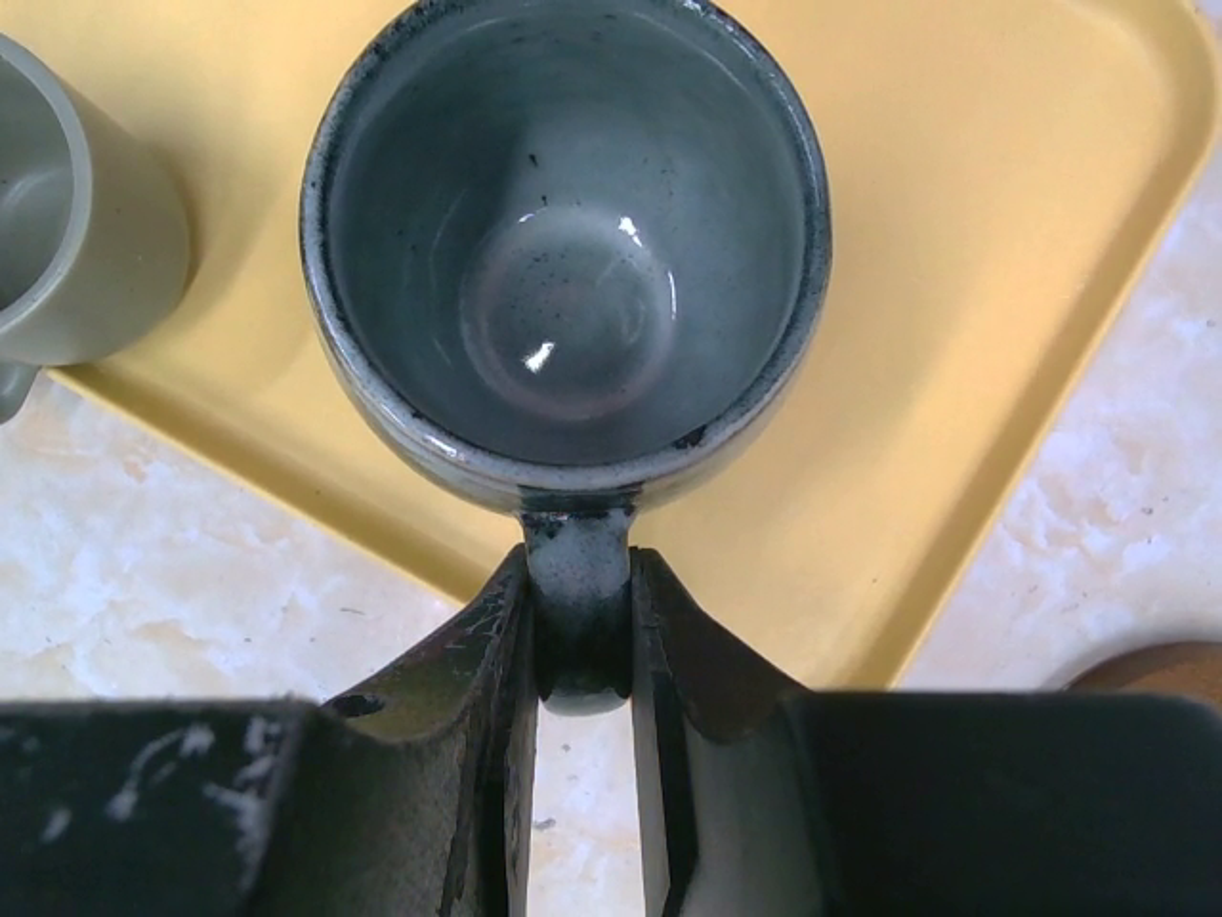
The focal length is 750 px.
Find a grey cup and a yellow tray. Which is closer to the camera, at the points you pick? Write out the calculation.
Grey cup: pixel (566, 224), depth ≈ 14.7 cm
Yellow tray: pixel (1016, 144), depth ≈ 19.4 cm
Compare the depths: 14.7 < 19.4
Answer: grey cup
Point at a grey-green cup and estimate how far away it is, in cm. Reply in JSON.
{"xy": [96, 253], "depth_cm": 15.2}
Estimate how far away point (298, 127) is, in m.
0.20
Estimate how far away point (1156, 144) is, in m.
0.19
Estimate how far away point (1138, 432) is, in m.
0.20
